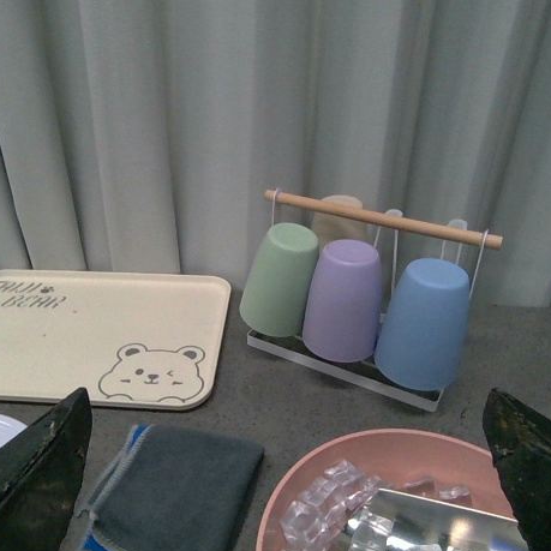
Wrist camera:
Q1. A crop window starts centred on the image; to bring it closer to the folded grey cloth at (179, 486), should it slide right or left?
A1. left

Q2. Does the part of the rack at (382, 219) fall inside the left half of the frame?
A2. no

